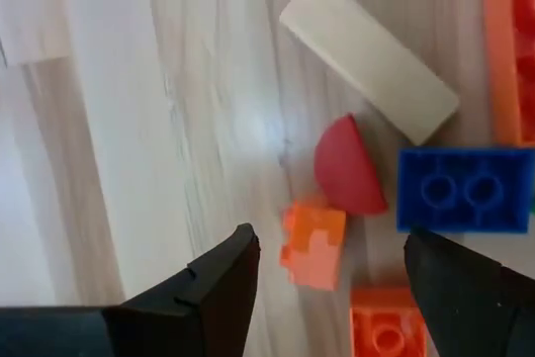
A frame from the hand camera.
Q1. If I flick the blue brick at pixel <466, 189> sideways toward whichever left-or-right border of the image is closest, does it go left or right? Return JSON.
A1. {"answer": "right"}

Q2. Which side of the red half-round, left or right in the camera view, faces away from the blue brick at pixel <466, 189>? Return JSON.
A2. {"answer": "left"}

